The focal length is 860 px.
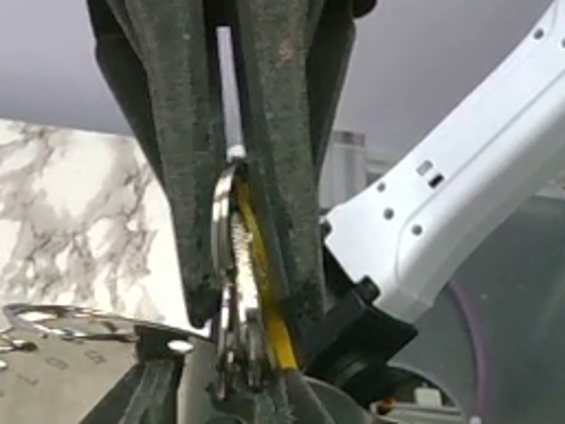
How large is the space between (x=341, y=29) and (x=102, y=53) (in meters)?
0.050

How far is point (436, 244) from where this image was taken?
44.4 cm

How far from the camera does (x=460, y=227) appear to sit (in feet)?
1.455

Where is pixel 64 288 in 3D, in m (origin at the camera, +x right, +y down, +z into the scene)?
(-0.157, 0.056, 0.616)

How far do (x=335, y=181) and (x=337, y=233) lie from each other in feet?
0.904

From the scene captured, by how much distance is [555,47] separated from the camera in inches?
17.06

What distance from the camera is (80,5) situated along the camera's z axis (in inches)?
27.88

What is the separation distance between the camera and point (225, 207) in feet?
0.427

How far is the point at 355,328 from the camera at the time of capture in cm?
44.5

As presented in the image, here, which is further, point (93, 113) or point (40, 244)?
point (93, 113)

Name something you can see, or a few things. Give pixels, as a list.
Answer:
- grey keyring (240,277)

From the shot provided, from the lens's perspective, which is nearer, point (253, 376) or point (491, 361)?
point (253, 376)

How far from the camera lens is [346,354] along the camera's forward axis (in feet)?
1.496

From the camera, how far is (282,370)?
135 millimetres

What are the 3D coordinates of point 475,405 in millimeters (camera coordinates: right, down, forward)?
(135, 135, 596)

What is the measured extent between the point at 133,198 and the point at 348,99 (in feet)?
0.696

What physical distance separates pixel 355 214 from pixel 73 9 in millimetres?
360
